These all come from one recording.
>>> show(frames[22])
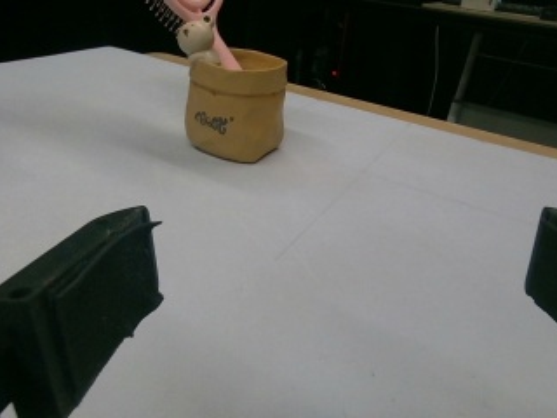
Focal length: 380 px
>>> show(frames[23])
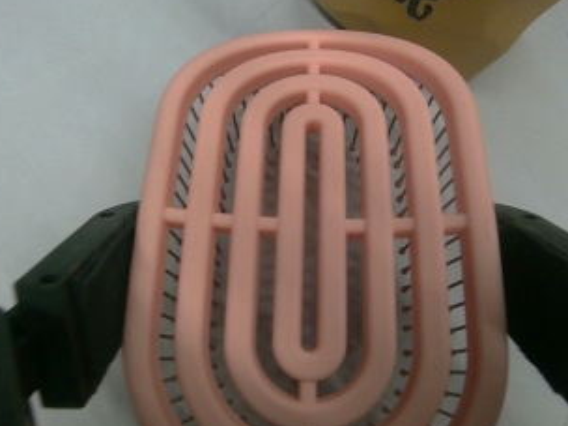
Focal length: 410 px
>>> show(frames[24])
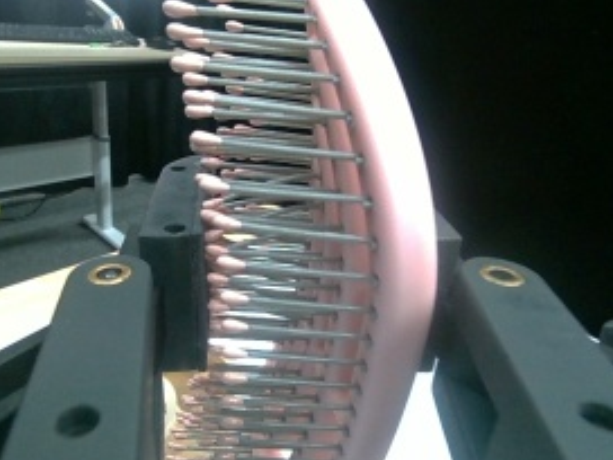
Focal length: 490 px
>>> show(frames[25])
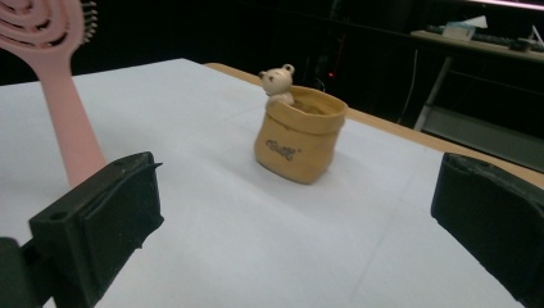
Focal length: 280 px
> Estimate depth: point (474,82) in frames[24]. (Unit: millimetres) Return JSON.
{"estimate_mm": 1175}
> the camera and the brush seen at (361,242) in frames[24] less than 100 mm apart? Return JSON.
{"estimate": true}
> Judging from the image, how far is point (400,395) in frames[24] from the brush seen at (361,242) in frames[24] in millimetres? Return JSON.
{"estimate_mm": 27}
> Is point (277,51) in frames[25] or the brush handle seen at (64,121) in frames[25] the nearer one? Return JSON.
{"estimate": "brush handle seen at (64,121) in frames[25]"}
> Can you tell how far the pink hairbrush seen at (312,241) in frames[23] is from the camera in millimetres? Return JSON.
{"estimate_mm": 82}
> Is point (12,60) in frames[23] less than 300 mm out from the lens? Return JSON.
{"estimate": true}
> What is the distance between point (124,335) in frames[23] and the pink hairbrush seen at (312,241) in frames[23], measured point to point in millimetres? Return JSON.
{"estimate_mm": 40}
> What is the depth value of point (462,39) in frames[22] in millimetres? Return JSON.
{"estimate_mm": 1456}
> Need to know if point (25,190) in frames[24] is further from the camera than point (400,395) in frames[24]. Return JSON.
{"estimate": true}
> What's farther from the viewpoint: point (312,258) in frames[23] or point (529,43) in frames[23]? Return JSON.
{"estimate": "point (529,43) in frames[23]"}
